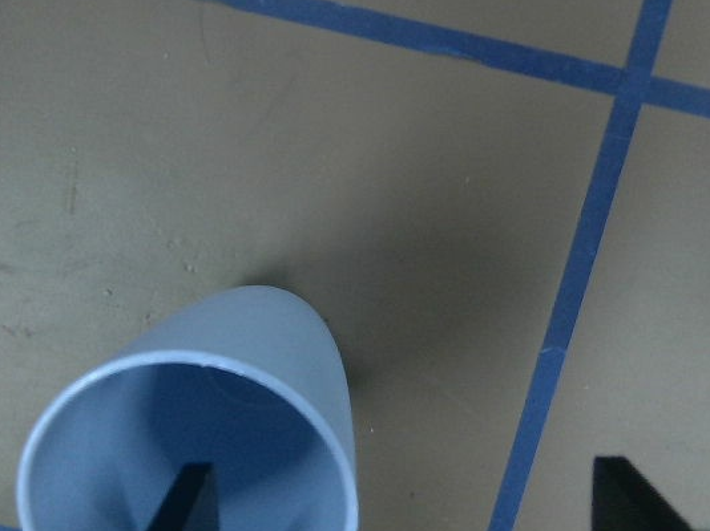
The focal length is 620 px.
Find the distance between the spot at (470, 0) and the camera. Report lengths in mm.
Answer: Around 213 mm.
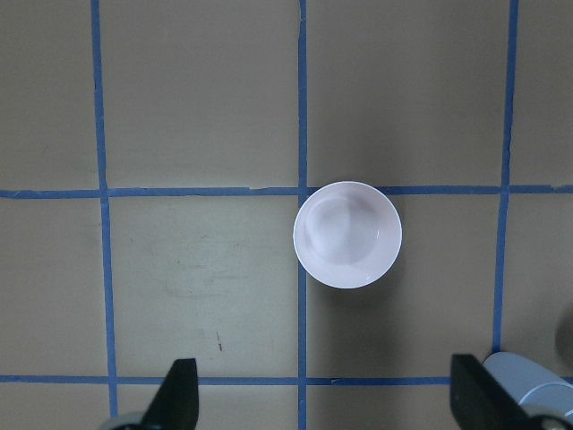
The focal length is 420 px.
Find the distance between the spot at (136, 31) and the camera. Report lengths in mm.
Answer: Around 481 mm.
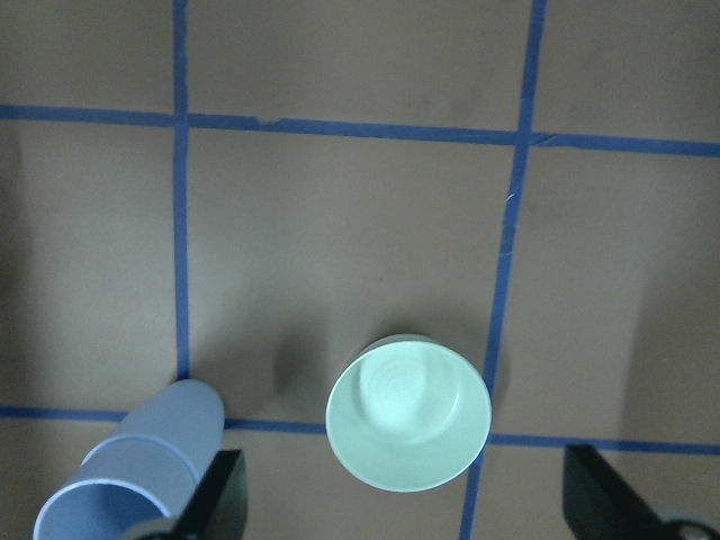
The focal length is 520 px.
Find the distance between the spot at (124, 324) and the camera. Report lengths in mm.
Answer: Around 411 mm.
